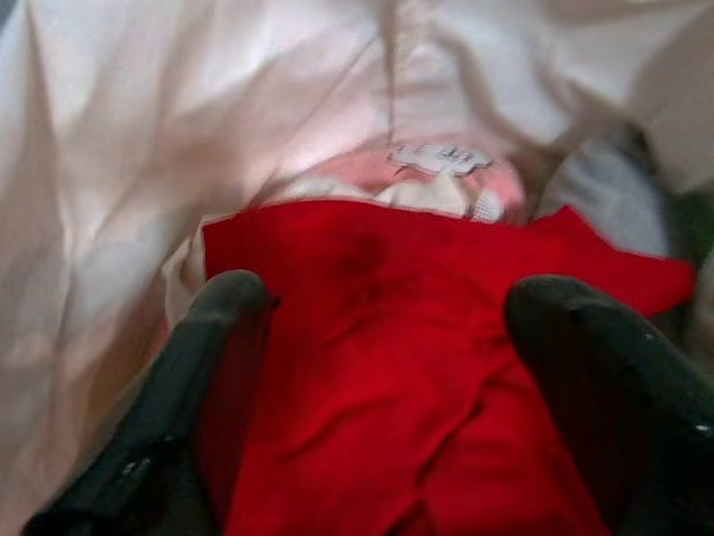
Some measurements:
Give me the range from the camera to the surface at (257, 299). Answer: Around 9.1 cm
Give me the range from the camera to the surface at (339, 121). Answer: Around 26.0 cm
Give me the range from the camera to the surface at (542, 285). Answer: Around 9.0 cm
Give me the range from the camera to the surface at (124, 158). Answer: Around 22.0 cm
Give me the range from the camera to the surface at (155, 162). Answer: Around 23.3 cm
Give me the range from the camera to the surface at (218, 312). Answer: Around 7.7 cm
